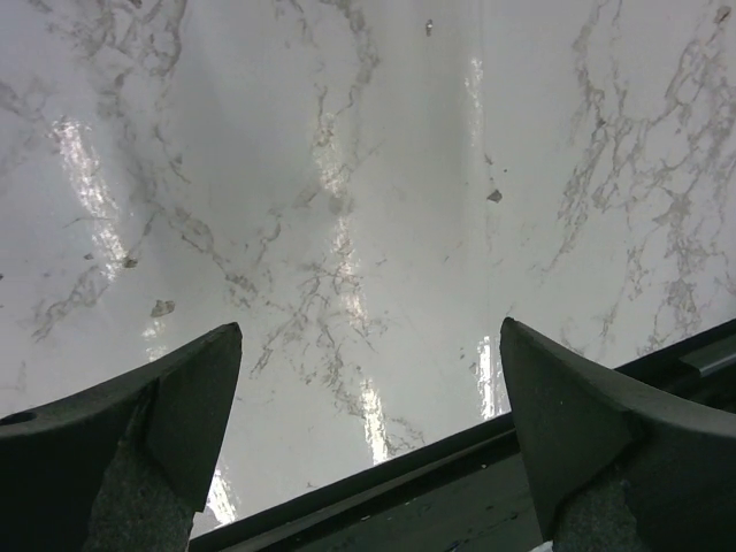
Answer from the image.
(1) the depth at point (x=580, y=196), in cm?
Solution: 26.3 centimetres.
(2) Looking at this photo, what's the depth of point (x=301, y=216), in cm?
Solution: I'd estimate 20.7 centimetres.
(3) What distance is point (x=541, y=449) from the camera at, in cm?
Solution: Roughly 11.4 centimetres from the viewpoint.
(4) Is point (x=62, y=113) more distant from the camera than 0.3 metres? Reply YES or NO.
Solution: NO
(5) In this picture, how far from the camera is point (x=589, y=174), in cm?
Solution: I'd estimate 26.0 centimetres.
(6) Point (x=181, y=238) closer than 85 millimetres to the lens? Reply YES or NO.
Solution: NO
